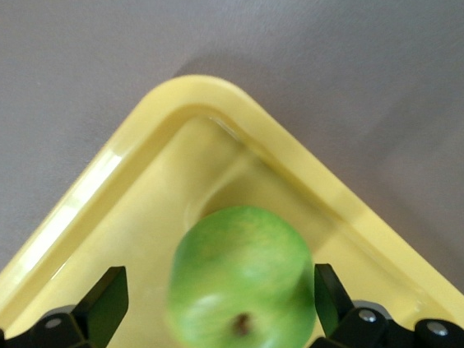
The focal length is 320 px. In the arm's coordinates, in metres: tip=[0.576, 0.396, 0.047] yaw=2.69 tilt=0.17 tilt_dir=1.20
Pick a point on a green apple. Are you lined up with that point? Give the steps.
Green apple: pixel (241, 294)
Going straight down, the gripper lands at: (221, 271)
Error right in the image: about 0.010 m
Error up in the image: about 0.006 m, after correcting for the viewing angle (in raw pixels, the point is below the landing spot)
Image right, in the arm's axes = (cos(yaw), sin(yaw)) = (cos(2.69), sin(2.69)) = (-0.900, 0.436)
Image up, in the arm's axes = (-sin(yaw), cos(yaw)) = (-0.436, -0.900)
Move = error right * image right + error up * image up = 0.010 * (-0.900, 0.436) + 0.006 * (-0.436, -0.900) = (-0.012, -0.001) m
New position = tip + move = (0.576, 0.396) + (-0.012, -0.001) = (0.564, 0.395) m
Distance to move = sqrt((-0.012)^2 + (-0.001)^2) = 0.012 m
Lined up (within 0.02 m)? 0.012 < 0.02, so yes
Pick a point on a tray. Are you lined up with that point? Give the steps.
Tray: pixel (197, 150)
Going straight down, the gripper lands at: (221, 271)
Error right in the image: about -0.014 m
Error up in the image: about 0.054 m
Image right, in the arm's axes = (cos(yaw), sin(yaw)) = (cos(2.69), sin(2.69)) = (-0.900, 0.436)
Image up, in the arm's axes = (-sin(yaw), cos(yaw)) = (-0.436, -0.900)
Move = error right * image right + error up * image up = -0.014 * (-0.900, 0.436) + 0.054 * (-0.436, -0.900) = (-0.011, -0.055) m
New position = tip + move = (0.576, 0.396) + (-0.011, -0.055) = (0.565, 0.341) m
Distance to move = sqrt((-0.011)^2 + (-0.055)^2) = 0.056 m
Lined up (within 0.02 m)? 0.056 >= 0.02, so no
